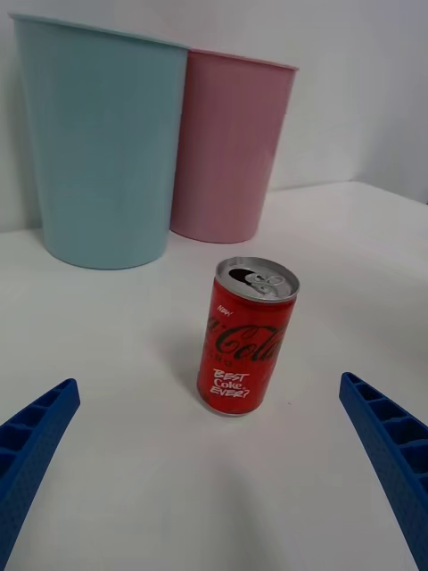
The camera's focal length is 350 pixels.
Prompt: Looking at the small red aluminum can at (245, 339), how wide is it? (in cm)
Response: The width across the small red aluminum can at (245, 339) works out to 5 cm.

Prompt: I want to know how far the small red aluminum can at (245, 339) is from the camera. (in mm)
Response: The estimated depth of the small red aluminum can at (245, 339) from the camera is 210 mm.

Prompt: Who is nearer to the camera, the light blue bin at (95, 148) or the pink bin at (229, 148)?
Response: Measured from the camera, the closer of the light blue bin at (95, 148) and the pink bin at (229, 148) is the light blue bin.

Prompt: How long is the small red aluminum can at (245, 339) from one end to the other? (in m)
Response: Judging from the image, the small red aluminum can at (245, 339) is about 0.11 m long.

